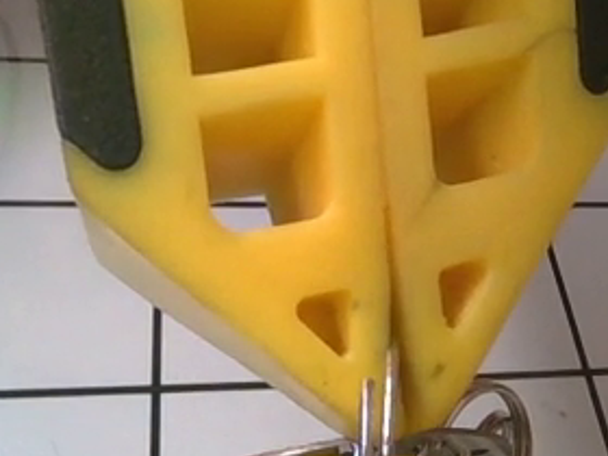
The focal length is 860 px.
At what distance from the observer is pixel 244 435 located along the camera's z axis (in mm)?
367

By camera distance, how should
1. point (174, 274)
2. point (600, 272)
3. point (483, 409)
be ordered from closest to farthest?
point (174, 274) < point (483, 409) < point (600, 272)

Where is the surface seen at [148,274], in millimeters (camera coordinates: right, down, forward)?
(-13, 4, 75)

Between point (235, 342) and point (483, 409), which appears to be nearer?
point (235, 342)

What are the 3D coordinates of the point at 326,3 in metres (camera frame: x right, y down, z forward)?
(0.002, -0.018, 0.068)

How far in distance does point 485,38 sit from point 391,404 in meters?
0.033

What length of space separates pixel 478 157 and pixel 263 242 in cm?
2.7

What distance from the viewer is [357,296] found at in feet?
0.241

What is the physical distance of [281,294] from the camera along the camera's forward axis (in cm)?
7.2

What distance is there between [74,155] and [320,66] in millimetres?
20

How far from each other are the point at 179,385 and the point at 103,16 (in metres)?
0.326

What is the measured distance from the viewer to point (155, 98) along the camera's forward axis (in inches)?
2.62

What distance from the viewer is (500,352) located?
1.326ft

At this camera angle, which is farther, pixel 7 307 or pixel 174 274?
pixel 7 307

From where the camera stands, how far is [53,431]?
0.359 metres

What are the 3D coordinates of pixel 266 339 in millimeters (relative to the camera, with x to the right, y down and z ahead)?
(-3, 9, 73)

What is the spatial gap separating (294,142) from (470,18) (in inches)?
0.84

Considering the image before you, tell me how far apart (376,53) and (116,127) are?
0.071ft

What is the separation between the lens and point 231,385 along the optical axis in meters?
0.379

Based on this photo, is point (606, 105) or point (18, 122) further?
point (18, 122)

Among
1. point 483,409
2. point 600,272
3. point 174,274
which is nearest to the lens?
point 174,274

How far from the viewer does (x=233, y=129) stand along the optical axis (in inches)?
2.85

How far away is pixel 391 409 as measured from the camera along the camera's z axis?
0.076 meters
